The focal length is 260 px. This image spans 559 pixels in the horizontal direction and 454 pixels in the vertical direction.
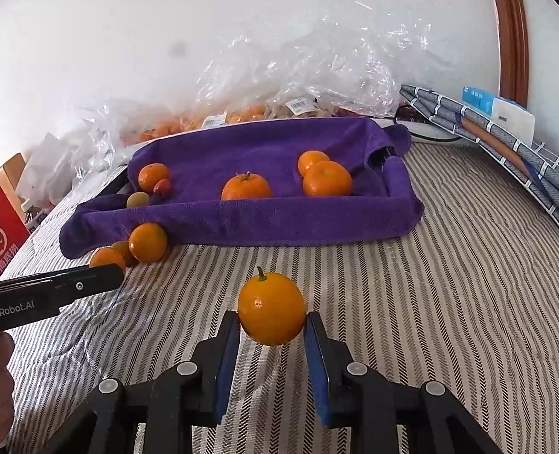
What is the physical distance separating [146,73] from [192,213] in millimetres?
493

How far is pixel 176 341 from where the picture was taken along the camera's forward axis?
143mm

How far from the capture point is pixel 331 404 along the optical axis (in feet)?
0.206

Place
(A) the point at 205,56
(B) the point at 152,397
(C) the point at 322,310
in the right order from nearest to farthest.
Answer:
(B) the point at 152,397, (C) the point at 322,310, (A) the point at 205,56

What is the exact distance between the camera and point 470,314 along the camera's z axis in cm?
12.7

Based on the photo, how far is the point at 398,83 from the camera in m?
0.306

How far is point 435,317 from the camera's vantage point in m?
0.132

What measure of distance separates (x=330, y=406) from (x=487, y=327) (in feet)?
0.419

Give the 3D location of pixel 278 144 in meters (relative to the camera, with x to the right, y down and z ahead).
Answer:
(-0.002, -0.112, 0.343)

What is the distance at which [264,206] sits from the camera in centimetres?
18.5

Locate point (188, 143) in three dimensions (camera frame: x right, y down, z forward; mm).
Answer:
(-135, -129, 368)

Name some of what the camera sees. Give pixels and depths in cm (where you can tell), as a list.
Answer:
- red box (2, 235)
- smaller orange (271, 308): 10.3 cm

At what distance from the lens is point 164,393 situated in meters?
0.059

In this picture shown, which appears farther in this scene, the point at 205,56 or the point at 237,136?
the point at 205,56

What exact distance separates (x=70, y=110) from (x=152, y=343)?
761mm

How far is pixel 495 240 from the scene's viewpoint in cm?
17.0

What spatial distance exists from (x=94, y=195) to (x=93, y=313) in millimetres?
278

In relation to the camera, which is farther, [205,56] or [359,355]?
[205,56]
